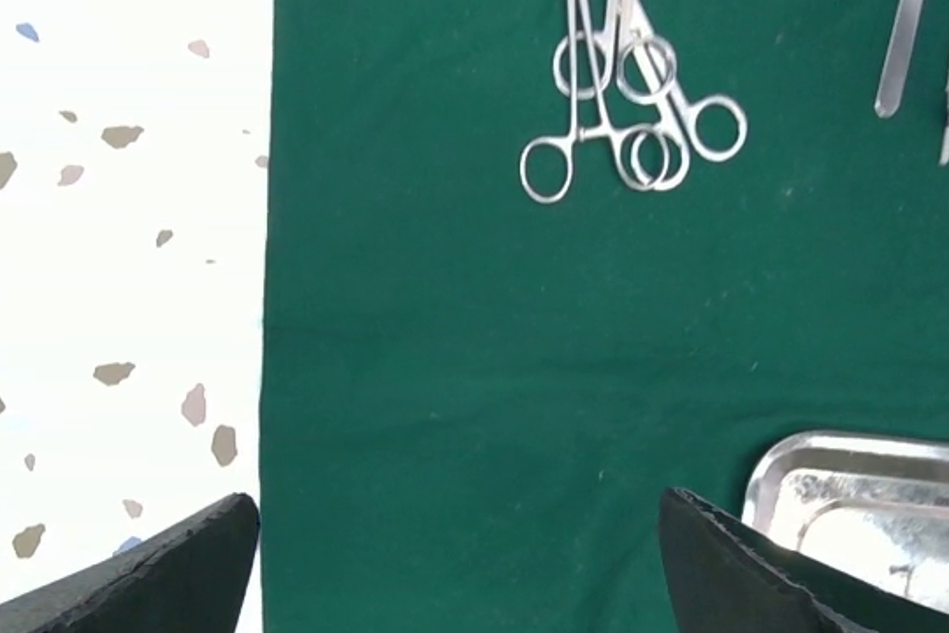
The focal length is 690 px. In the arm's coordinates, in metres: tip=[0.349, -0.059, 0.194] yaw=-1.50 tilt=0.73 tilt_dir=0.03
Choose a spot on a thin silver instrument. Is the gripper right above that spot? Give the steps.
Thin silver instrument: pixel (897, 64)
Spot straight below the gripper: (459, 397)
Error right in the image ≈ 0.204 m
Error up in the image ≈ 0.157 m
Image right, in the arm's axes = (cos(yaw), sin(yaw)) = (cos(-1.50), sin(-1.50)) = (0.071, -0.997)
Image up, in the arm's axes = (-sin(yaw), cos(yaw)) = (0.997, 0.071)
Move = error right × image right + error up × image up = 0.204 × (0.071, -0.997) + 0.157 × (0.997, 0.071) = (0.171, -0.192) m
Goal = tip + move = (0.349, -0.059) + (0.171, -0.192) = (0.520, -0.251) m
Length of the move = √(0.171² + (-0.192)²) = 0.257 m
Lined up (within 0.02 m)? 0.257 ≥ 0.02, so no
